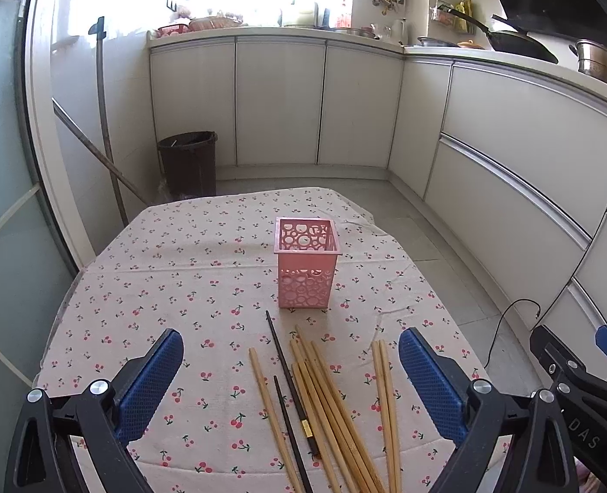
The utensil holder seen at <304, 263> has a depth from the camera of thirty-one centimetres.
The range from the camera to the desk seen at <154, 252> is forty-three centimetres.
The distance between the lens and the spot at pixel <387, 446> is twenty-one centimetres.
The chopsticks seen at <327, 404> has a depth from the camera of twenty-five centimetres.
The camera is separated from the spot at pixel <319, 428> by twenty-three centimetres.
